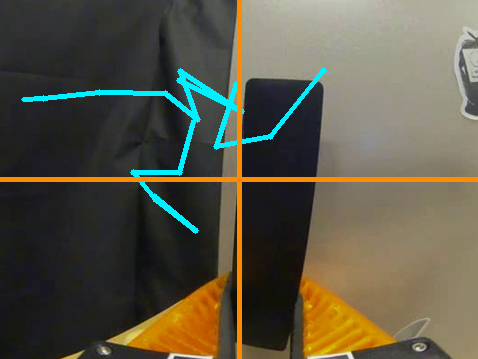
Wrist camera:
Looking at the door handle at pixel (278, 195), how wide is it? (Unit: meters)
about 0.031 m
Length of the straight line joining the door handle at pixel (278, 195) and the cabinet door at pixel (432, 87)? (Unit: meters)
about 0.104 m
